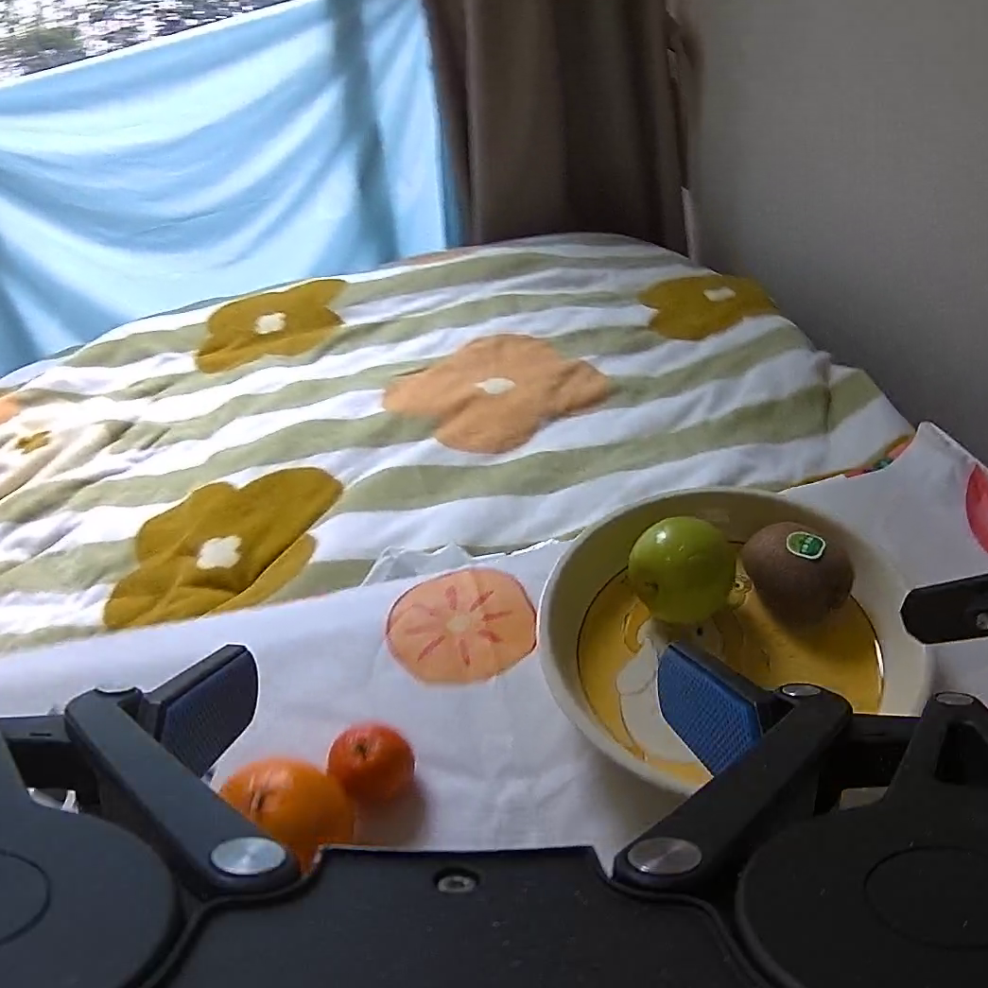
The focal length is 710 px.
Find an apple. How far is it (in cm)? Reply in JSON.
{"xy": [683, 569], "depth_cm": 33.4}
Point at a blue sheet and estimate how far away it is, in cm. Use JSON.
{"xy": [167, 151], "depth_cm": 132.8}
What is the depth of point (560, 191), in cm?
143.4
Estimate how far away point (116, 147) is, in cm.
128.6
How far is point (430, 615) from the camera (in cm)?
39.4
